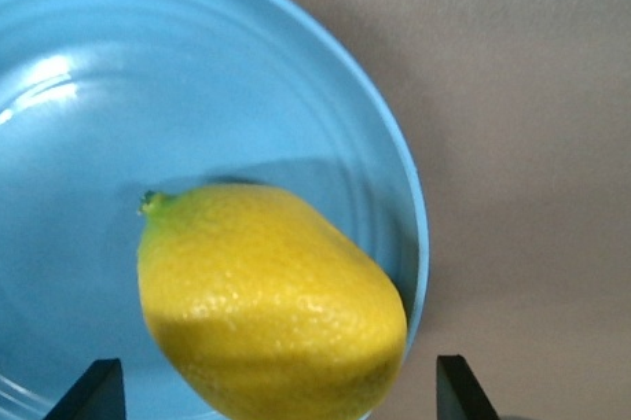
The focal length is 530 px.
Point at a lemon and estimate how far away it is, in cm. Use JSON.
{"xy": [272, 313], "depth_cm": 12.9}
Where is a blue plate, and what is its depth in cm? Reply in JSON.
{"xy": [13, 184], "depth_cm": 17.4}
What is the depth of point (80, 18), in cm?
15.4
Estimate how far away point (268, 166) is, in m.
0.172
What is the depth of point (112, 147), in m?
0.172
